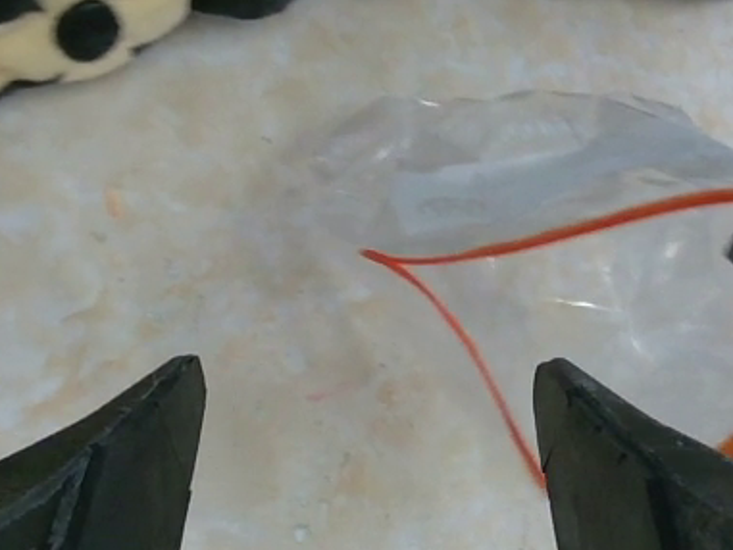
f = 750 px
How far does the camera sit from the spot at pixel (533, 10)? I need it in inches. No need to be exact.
I'd estimate 20 inches.
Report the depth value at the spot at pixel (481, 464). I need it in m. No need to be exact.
0.42 metres, roughly.
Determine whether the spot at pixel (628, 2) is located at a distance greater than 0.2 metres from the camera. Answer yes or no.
yes
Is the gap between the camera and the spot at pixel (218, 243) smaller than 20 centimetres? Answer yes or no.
no
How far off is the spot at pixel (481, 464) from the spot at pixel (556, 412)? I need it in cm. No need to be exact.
Around 30 centimetres.
